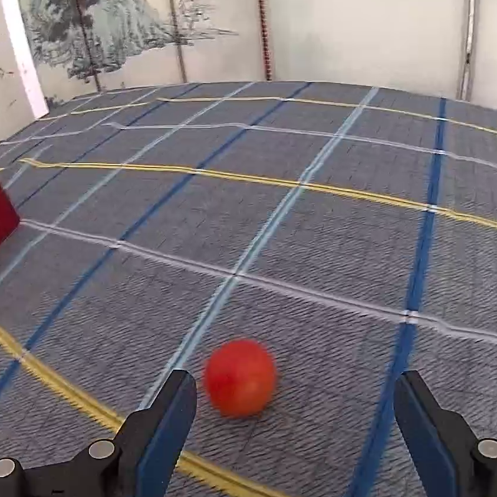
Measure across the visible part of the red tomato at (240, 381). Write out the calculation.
Actual size ≈ 3.4 cm
Endpoints: (231, 340), (248, 417)
Size in the image = sqrt((248 - 231)^2 + (417 - 340)^2) = 79 px
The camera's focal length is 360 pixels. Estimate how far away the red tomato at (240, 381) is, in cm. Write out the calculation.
Distance = focal length * actual size / size in the image = 360 * 3.4 / 79 = 15.5 cm
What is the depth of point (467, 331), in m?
0.179
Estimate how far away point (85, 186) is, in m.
0.333
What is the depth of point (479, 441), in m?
0.074
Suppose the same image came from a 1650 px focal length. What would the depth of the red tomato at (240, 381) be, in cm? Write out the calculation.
Distance = focal length * actual size / size in the image = 1650 * 3.4 / 79 = 71.0 cm
